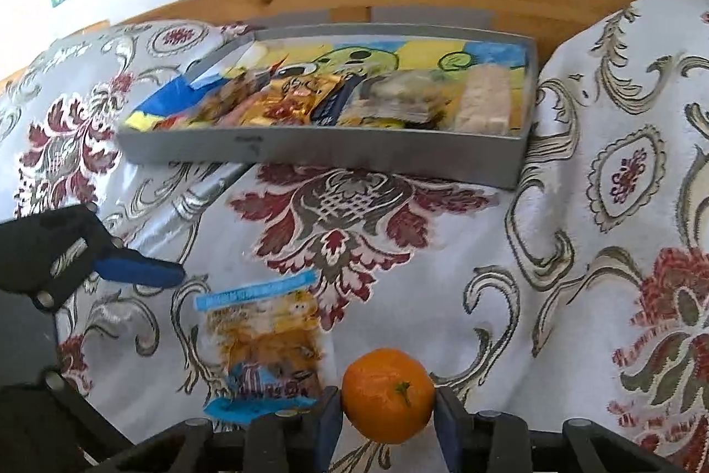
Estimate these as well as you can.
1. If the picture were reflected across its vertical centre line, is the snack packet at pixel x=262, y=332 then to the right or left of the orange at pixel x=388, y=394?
Right
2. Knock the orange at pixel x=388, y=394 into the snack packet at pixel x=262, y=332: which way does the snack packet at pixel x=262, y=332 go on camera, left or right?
Left
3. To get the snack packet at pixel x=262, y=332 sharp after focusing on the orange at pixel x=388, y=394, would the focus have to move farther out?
Yes
